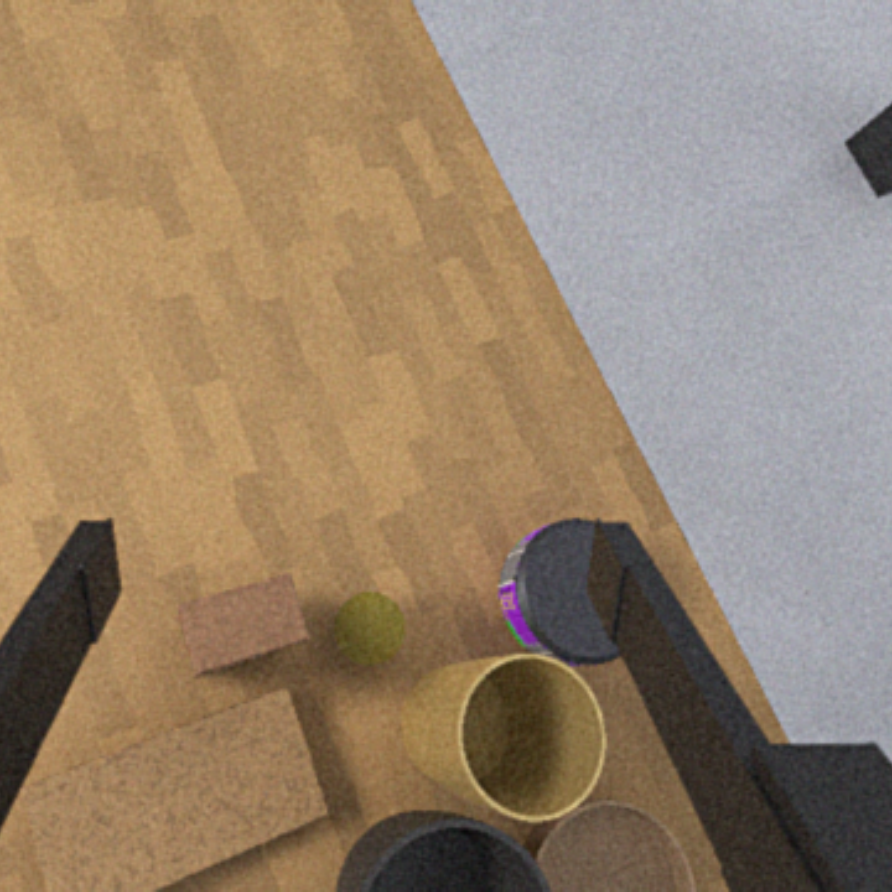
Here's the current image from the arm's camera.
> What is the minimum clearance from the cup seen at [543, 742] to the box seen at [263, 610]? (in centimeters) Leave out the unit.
7
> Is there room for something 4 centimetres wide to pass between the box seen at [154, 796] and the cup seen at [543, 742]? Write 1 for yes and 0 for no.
1
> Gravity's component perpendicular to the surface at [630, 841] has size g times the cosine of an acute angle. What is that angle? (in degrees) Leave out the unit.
0
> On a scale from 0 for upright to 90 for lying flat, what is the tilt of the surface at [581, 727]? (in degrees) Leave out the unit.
0
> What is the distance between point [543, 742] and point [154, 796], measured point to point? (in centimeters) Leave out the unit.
20
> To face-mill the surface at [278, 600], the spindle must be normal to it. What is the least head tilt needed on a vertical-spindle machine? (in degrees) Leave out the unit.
0
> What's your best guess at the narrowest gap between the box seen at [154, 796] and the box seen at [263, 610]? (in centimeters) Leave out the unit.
2
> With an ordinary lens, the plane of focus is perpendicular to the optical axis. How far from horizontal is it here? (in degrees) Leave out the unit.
25
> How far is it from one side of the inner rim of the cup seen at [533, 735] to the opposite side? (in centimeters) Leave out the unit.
7
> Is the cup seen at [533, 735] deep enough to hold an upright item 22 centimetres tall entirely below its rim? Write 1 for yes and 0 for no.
0
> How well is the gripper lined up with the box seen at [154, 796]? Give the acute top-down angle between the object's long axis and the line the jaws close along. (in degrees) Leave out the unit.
20
